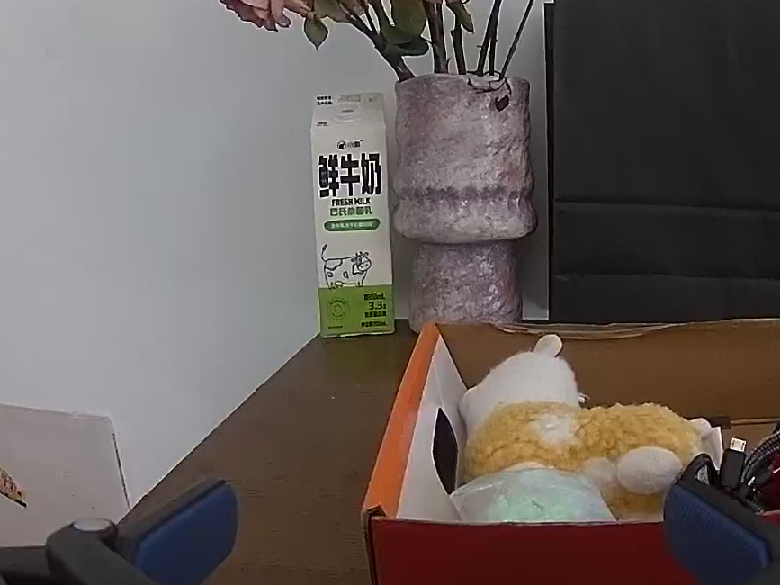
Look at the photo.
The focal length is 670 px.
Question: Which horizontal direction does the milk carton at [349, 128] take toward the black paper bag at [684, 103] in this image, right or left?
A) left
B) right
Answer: B)

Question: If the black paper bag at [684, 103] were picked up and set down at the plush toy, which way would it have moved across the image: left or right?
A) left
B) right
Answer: A)

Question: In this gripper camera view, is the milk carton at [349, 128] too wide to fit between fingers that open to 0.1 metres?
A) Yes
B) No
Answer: B)

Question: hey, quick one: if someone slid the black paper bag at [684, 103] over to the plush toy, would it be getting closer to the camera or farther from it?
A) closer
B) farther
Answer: A)

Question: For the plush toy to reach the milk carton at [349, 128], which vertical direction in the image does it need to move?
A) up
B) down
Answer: A)

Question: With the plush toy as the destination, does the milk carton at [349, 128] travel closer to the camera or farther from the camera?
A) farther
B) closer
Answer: B)

